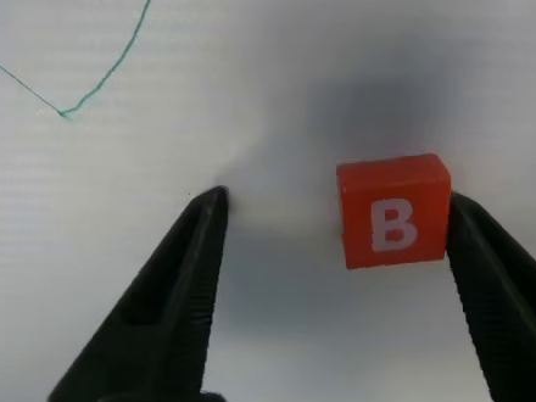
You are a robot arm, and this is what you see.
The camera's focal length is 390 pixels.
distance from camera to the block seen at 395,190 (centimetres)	11
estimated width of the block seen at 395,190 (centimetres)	3
